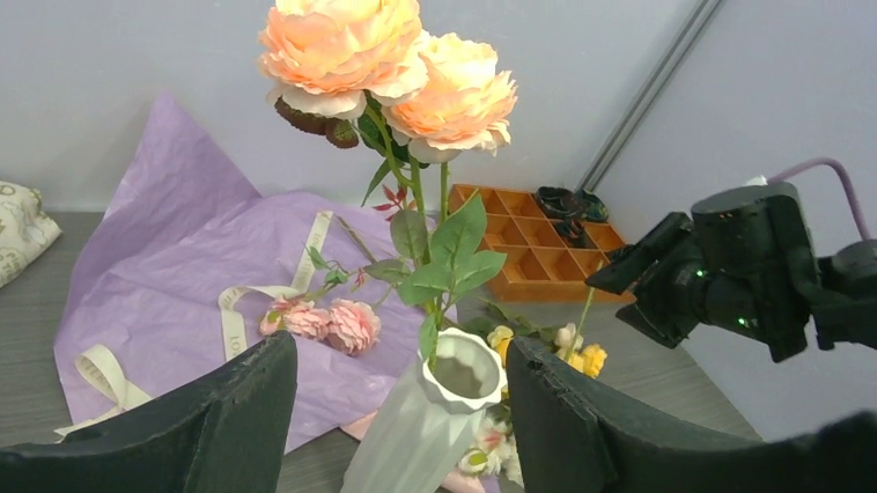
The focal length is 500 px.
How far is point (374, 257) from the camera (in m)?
0.78
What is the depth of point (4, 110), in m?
0.57
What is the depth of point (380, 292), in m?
0.74
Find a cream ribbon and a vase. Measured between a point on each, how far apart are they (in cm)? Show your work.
Cream ribbon: pixel (98, 367), depth: about 49.4 cm
Vase: pixel (419, 439), depth: about 37.7 cm
Offset in the image plane: about 31.8 cm
Depth offset = 49.4 - 37.7 = 11.7 cm
Straight-line distance = sqrt(offset in the image plane^2 + depth offset^2) = sqrt(31.8^2 + 11.7^2) = 33.9 cm
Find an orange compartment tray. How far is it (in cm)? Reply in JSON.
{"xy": [548, 266], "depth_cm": 90.6}
